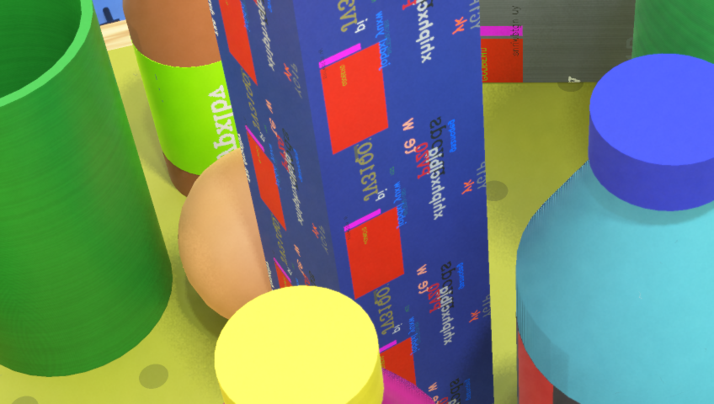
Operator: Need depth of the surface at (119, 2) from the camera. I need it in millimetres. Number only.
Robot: 1698
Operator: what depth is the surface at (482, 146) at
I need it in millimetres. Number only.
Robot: 332
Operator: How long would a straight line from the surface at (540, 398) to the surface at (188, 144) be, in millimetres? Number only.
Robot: 181
